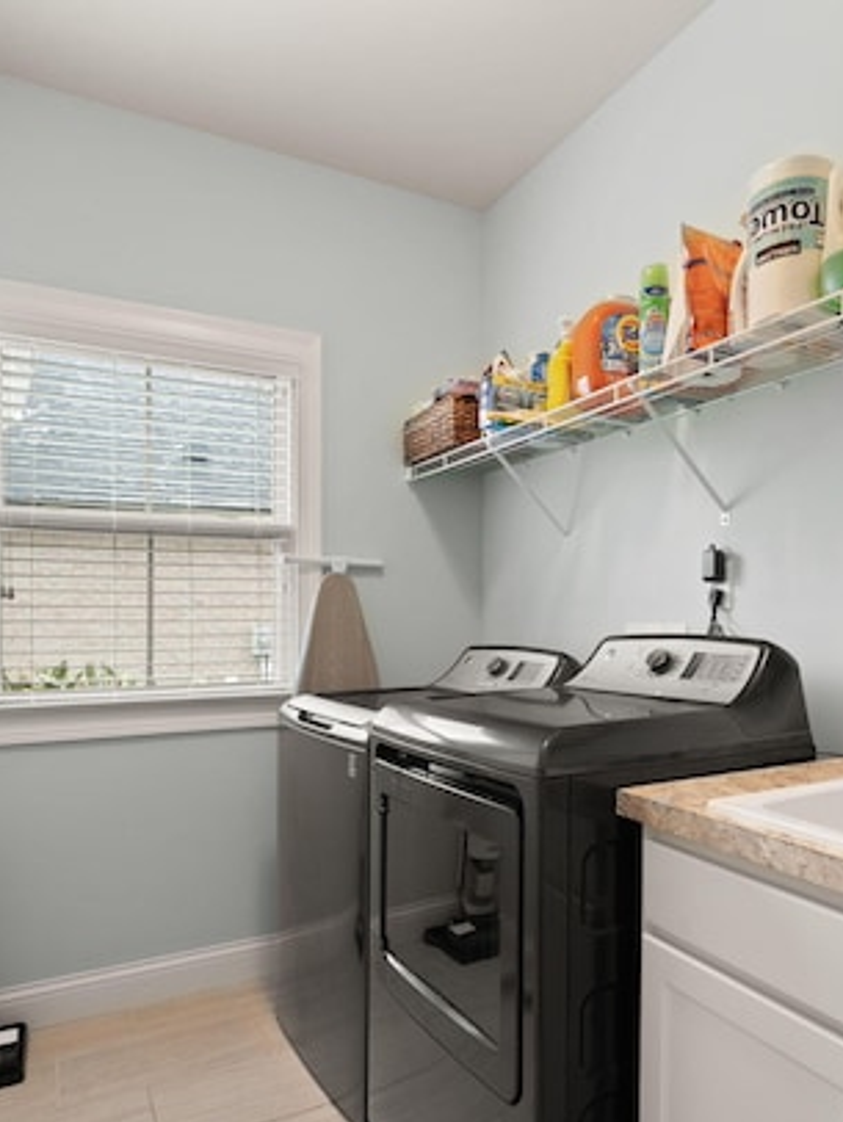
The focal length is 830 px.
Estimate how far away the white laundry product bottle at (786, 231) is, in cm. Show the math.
Edges: (789, 156), (774, 320)
Real span: about 28.5 cm
Span in the image = sqrt((789 - 774)^2 + (320 - 156)^2) = 165 px
Depth = focal length * real span / span in the image = 830 * 28.5 / 165 = 143.4 cm
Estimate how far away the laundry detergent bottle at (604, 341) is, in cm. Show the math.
Edges: (604, 299), (604, 388)
Real span: about 21.6 cm
Span in the image = 388 - 299 = 89 px
Depth = focal length * real span / span in the image = 830 * 21.6 / 89 = 201.4 cm
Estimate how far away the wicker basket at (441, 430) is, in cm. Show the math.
Edges: (402, 441), (478, 412)
Real span: about 26.3 cm
Span in the image = sqrt((478 - 402)^2 + (441 - 412)^2) = 81 px
Depth = focal length * real span / span in the image = 830 * 26.3 / 81 = 269.5 cm
